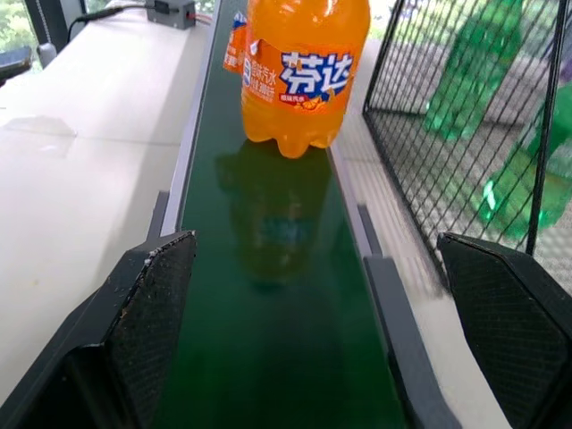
For this image, determine the depth of the point at [96, 223]. Measure in mm. Roughly is fine. Answer in a sentence. -> I'd estimate 250 mm.
Do you have the orange soda bottle in sight? -> yes
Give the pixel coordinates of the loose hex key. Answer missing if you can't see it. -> missing
Where along the depth axis is the green conveyor @ [269, 296], counting from the camera, in mm? Roughly is fine. Tell me briefly. Answer missing if you can't see it. -> Looks like 151 mm.
